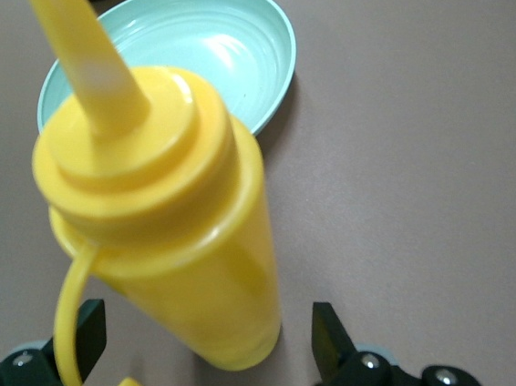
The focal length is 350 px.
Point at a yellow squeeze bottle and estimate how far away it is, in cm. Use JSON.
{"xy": [149, 175], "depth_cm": 6.7}
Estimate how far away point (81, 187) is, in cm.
6.8
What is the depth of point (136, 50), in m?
0.30
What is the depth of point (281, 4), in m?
0.31
